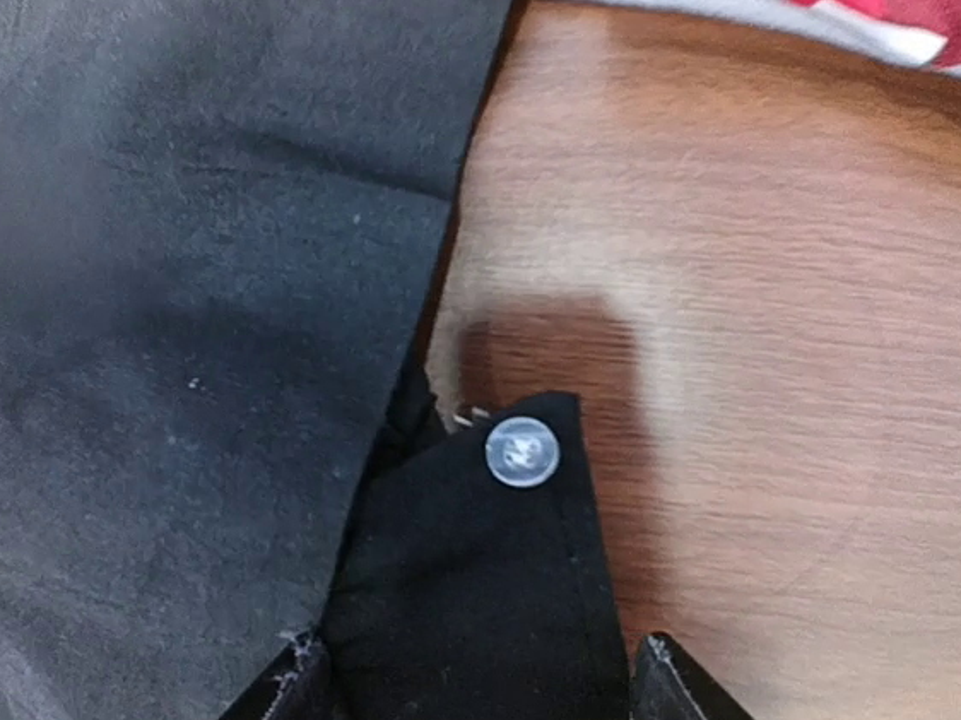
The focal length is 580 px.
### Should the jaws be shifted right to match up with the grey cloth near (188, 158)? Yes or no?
No.

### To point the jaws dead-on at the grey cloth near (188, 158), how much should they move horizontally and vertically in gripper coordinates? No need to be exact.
7 centimeters left, 8 centimeters up.

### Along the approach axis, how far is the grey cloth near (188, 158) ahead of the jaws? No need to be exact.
6 centimeters.

